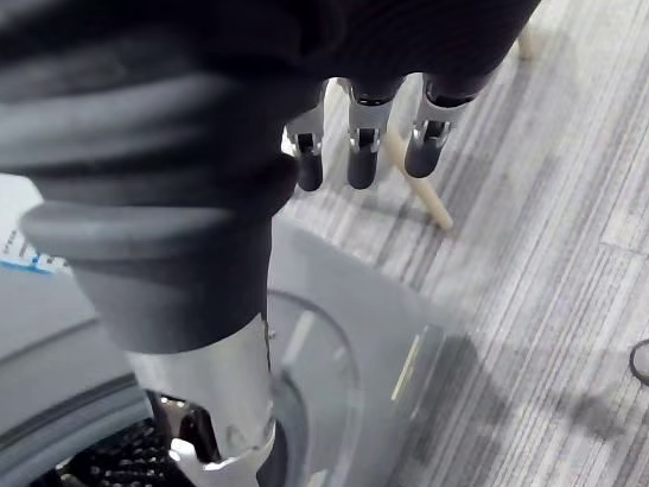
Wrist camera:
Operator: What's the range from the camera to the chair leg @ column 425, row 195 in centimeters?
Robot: 55.1 centimeters
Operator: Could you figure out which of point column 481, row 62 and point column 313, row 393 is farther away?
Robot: Point column 313, row 393
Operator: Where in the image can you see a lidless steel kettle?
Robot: I don't see the lidless steel kettle anywhere in the frame.
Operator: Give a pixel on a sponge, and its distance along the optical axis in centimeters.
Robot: I don't see any sponge in this image.
